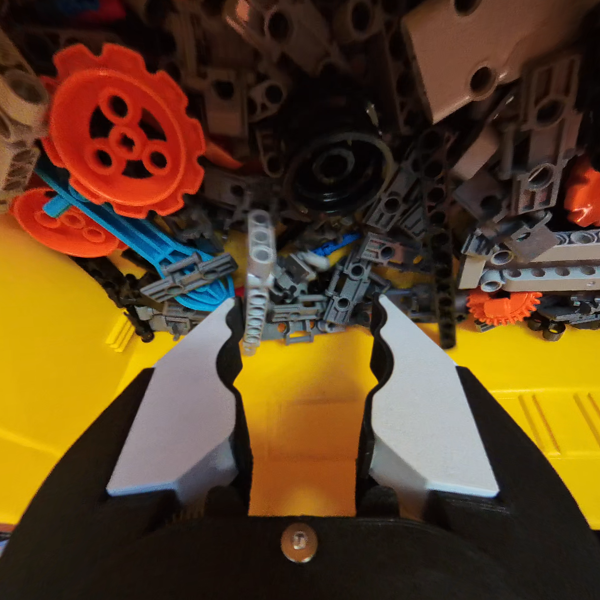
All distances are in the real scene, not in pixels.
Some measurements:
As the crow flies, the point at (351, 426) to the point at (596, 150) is 124 millimeters.
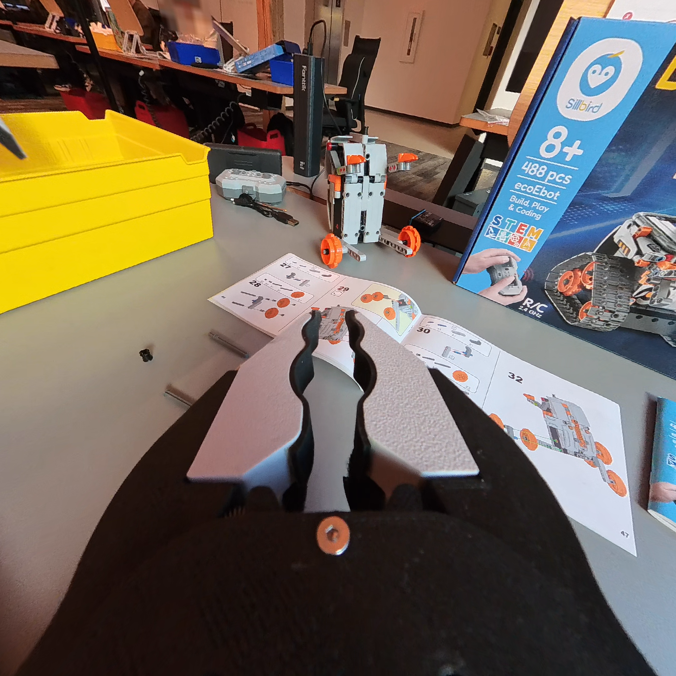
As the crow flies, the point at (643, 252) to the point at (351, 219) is 282 millimeters.
